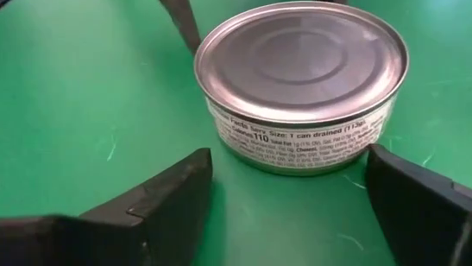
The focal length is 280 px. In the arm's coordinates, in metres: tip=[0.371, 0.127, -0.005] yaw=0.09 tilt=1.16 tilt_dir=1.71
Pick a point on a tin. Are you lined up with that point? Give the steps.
Tin: pixel (302, 85)
Where the gripper would land if lowered straight down: (288, 159)
Error right in the image ≈ 0.006 m
Error up in the image ≈ 0.010 m
Image right, in the arm's axes = (cos(yaw), sin(yaw)) = (cos(0.09), sin(0.09)) = (0.996, 0.090)
Image up, in the arm's axes = (-sin(yaw), cos(yaw)) = (-0.090, 0.996)
Move = error right · image right + error up · image up = 0.006 · (0.996, 0.090) + 0.010 · (-0.090, 0.996) = (0.005, 0.011) m
New position = tip + move = (0.371, 0.127) + (0.005, 0.011) = (0.376, 0.138) m
Length of the move = √(0.005² + 0.011²) = 0.012 m
Lined up (within 0.02 m)? 0.012 < 0.02, so yes
